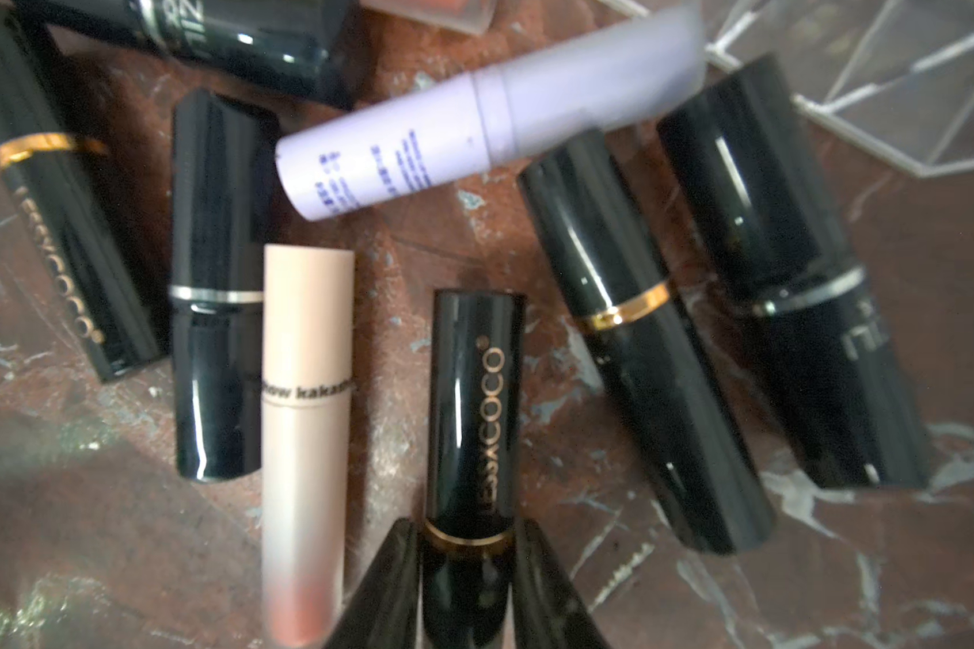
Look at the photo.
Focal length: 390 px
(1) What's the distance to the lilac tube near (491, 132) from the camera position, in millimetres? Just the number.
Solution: 74
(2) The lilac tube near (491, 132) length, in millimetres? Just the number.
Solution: 81
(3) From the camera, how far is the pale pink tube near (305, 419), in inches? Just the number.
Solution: 3.2
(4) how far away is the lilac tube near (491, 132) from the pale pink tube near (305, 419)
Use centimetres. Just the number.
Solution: 6.6
